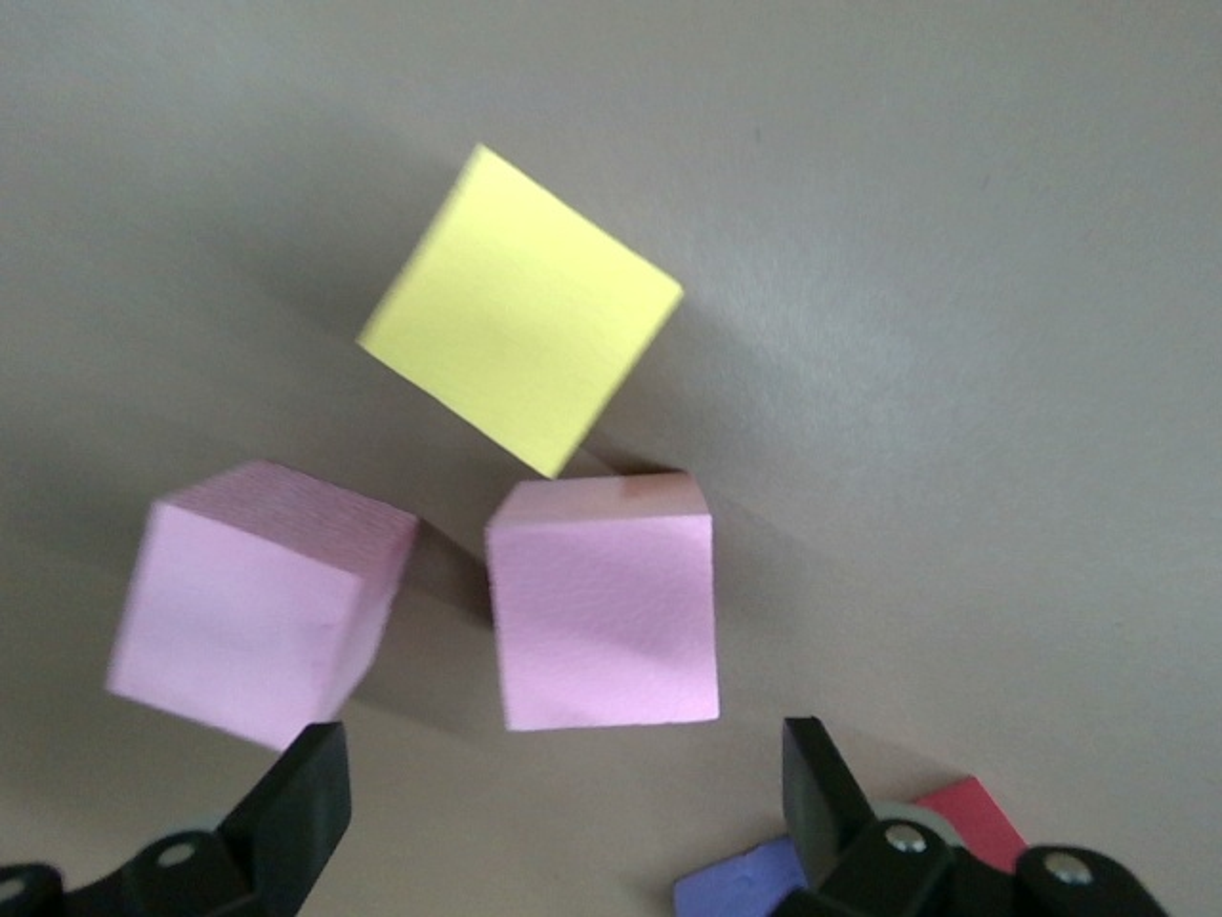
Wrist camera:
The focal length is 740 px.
width across the yellow block at (520, 314): 62mm
sensor-to-yellow block at (520, 314) distance: 191mm
